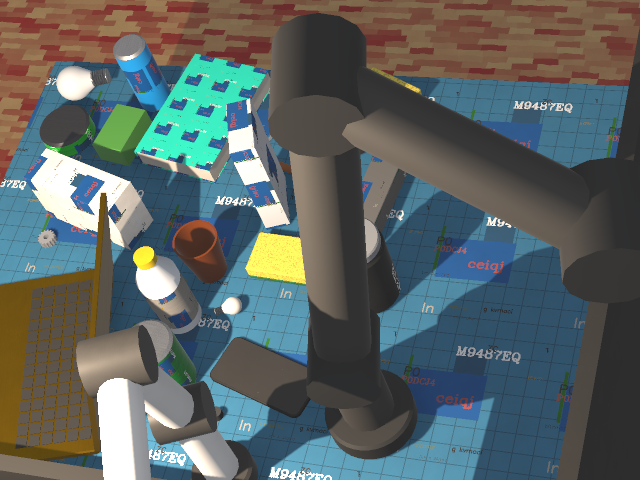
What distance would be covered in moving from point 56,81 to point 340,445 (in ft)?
2.90

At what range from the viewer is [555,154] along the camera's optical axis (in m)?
2.04

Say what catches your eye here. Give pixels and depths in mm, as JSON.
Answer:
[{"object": "bulb", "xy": [80, 81], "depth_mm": 2291}, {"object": "gear", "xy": [47, 238], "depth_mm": 2167}]

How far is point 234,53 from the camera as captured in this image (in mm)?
3493

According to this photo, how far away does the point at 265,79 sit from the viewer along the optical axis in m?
2.22

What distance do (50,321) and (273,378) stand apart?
1.205 ft

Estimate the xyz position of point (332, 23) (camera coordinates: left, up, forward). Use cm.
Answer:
(-1.1, 19.8, 129.7)

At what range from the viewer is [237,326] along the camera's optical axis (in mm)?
2005

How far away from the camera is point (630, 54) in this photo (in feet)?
10.46

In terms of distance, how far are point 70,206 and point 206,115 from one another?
0.842 feet

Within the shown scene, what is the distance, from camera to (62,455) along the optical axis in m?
1.95

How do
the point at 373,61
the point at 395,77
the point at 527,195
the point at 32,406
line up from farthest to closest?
1. the point at 373,61
2. the point at 395,77
3. the point at 32,406
4. the point at 527,195

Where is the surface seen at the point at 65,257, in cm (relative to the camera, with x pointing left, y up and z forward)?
(38.7, -2.7, 215.2)

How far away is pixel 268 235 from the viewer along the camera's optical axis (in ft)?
6.73

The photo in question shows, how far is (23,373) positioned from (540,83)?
2.856ft

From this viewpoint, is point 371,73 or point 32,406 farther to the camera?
point 32,406

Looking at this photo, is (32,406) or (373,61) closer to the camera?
(32,406)

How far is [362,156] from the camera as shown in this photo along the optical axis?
2.12 meters
